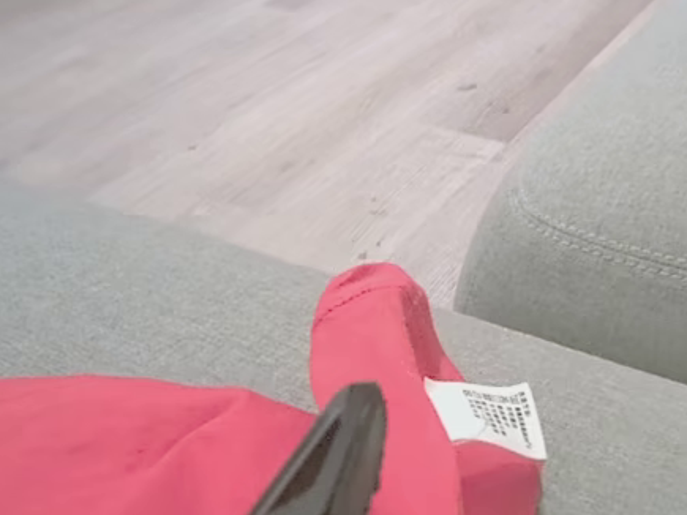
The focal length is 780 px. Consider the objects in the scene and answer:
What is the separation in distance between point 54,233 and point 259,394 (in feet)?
0.574

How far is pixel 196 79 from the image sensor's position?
146.5cm

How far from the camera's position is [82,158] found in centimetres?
128.3

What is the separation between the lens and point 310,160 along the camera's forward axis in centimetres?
119.4

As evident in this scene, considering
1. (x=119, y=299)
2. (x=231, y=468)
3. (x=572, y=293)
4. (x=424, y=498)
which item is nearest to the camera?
(x=424, y=498)

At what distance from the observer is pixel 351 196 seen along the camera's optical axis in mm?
1102

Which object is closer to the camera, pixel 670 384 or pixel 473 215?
pixel 670 384

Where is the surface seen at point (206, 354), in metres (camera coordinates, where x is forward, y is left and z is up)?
(0.311, 0.050, -0.037)

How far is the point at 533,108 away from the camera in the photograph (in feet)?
4.058

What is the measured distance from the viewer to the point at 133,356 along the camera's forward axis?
1.034ft

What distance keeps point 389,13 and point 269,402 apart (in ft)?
4.817

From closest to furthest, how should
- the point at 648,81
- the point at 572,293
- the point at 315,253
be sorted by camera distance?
the point at 572,293 → the point at 648,81 → the point at 315,253

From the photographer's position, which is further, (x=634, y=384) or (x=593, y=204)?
(x=593, y=204)

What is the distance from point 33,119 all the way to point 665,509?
4.440 feet

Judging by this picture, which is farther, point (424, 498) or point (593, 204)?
point (593, 204)

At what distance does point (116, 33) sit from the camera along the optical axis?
65.80 inches

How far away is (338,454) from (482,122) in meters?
1.178

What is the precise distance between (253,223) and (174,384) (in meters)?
0.797

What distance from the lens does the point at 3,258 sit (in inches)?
15.55

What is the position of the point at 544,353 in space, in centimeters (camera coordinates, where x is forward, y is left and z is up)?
(30.4, -8.0, -3.8)

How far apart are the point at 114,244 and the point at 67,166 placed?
0.926m

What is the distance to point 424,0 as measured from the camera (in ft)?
5.473

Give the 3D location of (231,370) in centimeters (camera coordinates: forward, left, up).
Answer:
(30.2, 4.0, -4.2)
